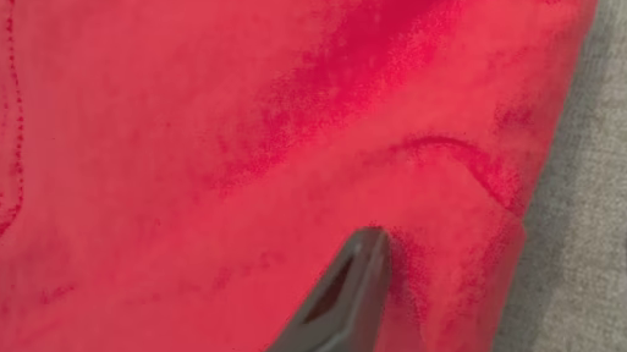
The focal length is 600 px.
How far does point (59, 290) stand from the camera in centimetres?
15.5

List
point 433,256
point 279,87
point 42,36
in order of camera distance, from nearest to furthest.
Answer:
point 433,256 → point 279,87 → point 42,36

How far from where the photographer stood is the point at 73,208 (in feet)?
0.51

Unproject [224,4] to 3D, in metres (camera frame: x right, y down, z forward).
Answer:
(-0.017, -0.036, 0.137)

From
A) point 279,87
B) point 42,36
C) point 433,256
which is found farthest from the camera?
point 42,36

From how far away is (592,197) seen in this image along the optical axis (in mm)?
116

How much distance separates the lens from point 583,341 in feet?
0.36

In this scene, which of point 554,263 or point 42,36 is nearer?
point 554,263

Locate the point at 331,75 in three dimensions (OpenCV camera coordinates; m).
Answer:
(0.004, -0.020, 0.127)

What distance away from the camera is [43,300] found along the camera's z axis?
0.16m

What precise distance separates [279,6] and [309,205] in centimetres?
4.1

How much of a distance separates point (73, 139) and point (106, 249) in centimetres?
2.6

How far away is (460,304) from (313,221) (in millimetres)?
35

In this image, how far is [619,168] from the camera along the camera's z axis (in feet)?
0.38

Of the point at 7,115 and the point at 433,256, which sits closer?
the point at 433,256

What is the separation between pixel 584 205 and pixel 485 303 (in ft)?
0.11

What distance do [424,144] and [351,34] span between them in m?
0.03

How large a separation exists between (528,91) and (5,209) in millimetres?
126

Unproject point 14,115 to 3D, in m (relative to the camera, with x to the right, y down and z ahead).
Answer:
(-0.068, -0.014, 0.165)

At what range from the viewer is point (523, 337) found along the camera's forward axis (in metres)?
0.12

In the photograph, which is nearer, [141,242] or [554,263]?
[554,263]

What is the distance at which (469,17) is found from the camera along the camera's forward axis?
114 millimetres

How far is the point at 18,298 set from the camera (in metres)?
0.16
